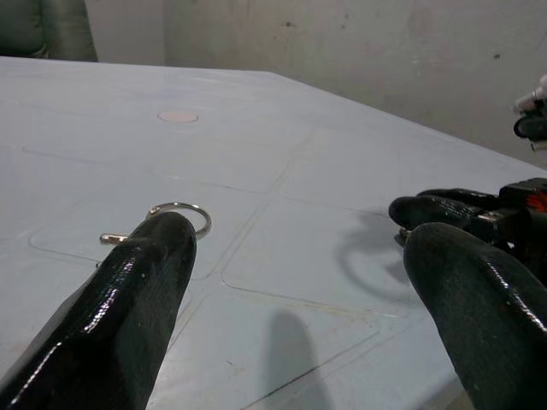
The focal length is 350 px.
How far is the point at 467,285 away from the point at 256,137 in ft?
1.198

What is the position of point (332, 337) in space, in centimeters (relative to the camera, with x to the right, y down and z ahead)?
(2.7, 6.7, 16.8)

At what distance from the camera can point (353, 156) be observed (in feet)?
1.333

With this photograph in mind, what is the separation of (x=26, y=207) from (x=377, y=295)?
23.3cm

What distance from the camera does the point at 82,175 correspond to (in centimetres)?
27.8

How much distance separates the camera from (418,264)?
0.094 meters

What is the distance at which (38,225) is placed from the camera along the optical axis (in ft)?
0.698

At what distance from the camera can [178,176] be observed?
300 millimetres

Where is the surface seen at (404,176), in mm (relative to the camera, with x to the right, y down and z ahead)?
(137, -26, 371)

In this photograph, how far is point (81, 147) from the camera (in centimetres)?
32.6

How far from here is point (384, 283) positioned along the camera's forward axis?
209mm

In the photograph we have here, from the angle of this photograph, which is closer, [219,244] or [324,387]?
[324,387]

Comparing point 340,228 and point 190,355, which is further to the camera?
point 340,228

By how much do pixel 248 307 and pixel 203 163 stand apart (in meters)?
0.187

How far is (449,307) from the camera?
0.081 meters

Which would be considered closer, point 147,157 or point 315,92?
point 147,157

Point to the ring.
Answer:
(208, 223)

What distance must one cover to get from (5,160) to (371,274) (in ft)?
0.995
